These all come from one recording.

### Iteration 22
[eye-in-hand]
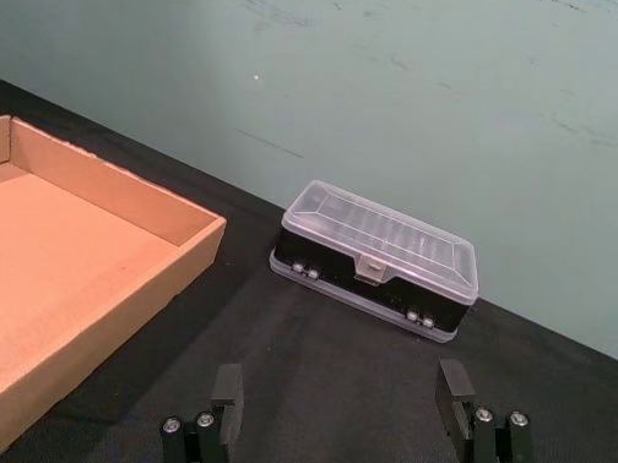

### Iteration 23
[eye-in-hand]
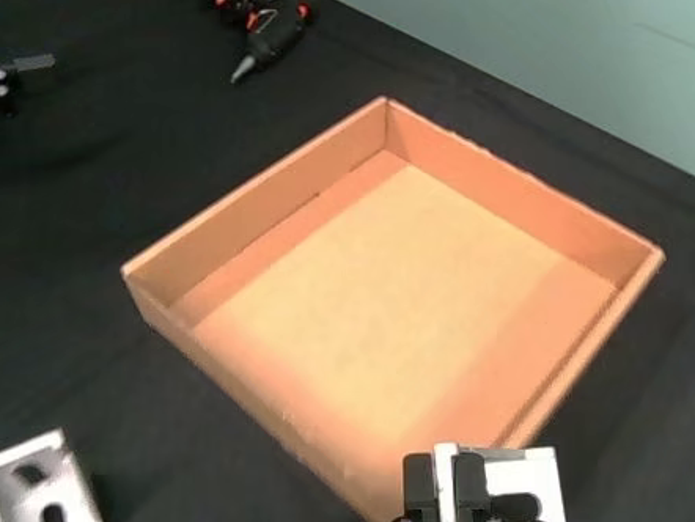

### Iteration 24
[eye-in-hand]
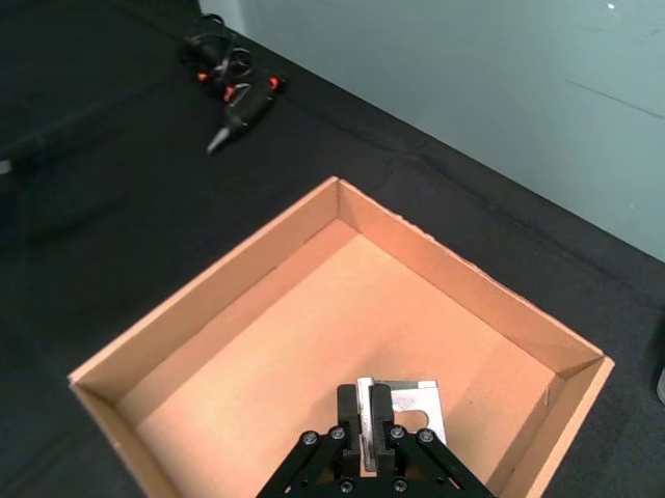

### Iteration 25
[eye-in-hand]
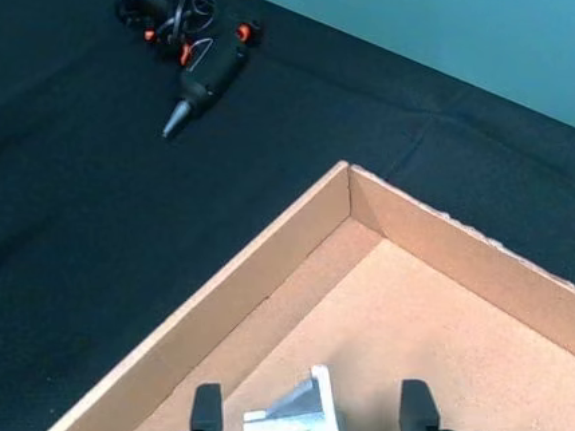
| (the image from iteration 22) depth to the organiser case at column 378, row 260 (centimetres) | 36 |
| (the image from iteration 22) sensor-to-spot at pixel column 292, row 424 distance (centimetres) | 27 |
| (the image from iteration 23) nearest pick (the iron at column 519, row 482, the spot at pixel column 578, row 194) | iron at column 519, row 482 |
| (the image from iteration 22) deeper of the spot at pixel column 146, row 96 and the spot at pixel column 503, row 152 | spot at pixel column 146, row 96 |
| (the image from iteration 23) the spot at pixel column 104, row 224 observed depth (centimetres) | 39 |
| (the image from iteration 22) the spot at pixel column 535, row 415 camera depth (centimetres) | 34 |
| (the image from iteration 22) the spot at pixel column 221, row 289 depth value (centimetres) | 34 |
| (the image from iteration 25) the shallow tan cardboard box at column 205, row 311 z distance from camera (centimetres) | 23 |
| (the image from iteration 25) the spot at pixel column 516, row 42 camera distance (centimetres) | 61 |
